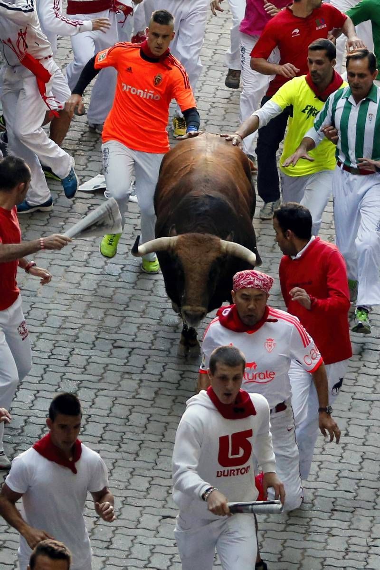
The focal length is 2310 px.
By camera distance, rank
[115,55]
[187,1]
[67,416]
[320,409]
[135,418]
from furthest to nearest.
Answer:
[187,1]
[115,55]
[135,418]
[320,409]
[67,416]

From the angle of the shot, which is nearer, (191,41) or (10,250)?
(10,250)

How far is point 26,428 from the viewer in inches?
737

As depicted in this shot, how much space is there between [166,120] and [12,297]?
659cm

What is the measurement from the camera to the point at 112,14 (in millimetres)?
27531

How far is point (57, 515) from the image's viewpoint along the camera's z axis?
43.0ft

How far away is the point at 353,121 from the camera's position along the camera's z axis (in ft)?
69.3

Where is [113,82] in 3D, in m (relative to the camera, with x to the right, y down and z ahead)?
(-0.91, -2.40, 27.36)

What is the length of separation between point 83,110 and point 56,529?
12.9 meters

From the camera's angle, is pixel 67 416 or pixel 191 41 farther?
pixel 191 41

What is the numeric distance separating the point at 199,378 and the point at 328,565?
5.63ft

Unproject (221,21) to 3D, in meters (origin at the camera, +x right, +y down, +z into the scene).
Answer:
(0.47, -3.95, 34.66)

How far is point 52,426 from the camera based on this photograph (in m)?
13.1

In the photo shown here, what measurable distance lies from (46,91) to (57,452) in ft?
37.9

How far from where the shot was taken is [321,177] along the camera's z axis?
2286 centimetres

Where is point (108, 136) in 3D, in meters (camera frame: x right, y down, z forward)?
(-0.81, -1.48, 23.11)

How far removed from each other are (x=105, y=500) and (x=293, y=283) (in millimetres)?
4328

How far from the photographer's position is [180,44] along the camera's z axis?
2775cm

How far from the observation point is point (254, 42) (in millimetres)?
27422

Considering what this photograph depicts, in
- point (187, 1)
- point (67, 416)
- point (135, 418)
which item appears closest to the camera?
point (67, 416)

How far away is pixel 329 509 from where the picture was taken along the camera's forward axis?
17.5 m

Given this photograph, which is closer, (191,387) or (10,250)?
(10,250)

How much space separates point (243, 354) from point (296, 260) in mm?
2399
